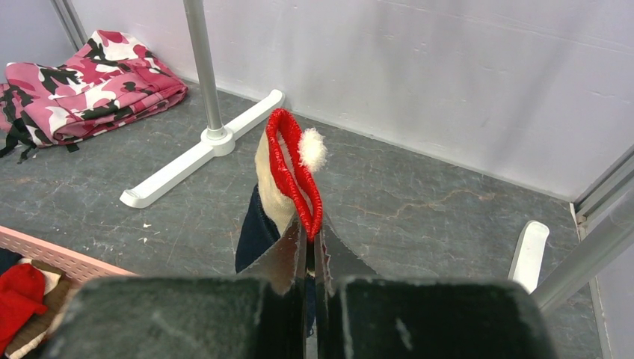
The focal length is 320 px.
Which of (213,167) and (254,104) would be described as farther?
(254,104)

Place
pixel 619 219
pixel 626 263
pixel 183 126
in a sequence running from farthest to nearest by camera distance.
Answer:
pixel 183 126
pixel 626 263
pixel 619 219

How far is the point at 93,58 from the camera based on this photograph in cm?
70.9

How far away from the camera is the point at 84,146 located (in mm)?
570

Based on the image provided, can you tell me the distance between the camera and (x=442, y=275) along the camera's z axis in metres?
0.44

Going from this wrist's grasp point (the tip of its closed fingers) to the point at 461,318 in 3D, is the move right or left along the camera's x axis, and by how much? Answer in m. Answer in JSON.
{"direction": "right", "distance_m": 0.016}

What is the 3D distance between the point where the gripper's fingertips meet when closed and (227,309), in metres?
0.12

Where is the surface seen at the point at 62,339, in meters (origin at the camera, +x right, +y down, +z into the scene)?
(-0.024, 0.015, 0.030)

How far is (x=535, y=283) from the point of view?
0.42 metres

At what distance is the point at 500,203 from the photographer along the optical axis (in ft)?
1.77

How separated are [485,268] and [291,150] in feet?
1.38

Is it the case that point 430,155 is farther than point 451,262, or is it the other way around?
point 430,155

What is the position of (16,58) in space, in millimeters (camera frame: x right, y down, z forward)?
(-686, -280, 737)

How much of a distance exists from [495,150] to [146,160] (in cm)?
61.7

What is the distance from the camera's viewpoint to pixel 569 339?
39.0 cm

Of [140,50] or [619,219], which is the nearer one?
[619,219]

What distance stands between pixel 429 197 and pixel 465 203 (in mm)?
59

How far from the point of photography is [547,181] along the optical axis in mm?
574

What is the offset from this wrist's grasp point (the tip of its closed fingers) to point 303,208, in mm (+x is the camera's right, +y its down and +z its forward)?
(-3, -6, -25)

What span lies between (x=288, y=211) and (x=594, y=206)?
62.7 centimetres

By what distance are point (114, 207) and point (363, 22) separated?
492 mm

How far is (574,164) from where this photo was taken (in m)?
0.54

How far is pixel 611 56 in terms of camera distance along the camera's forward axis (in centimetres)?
43.0

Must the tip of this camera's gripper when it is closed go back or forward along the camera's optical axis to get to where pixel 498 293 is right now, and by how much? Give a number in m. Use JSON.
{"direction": "back", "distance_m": 0.117}

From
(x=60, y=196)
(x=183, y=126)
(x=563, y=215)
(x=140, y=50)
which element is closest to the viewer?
(x=60, y=196)

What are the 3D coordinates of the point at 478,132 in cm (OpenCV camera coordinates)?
(29.0, -8.5, 57.3)

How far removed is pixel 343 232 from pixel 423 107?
28.2cm
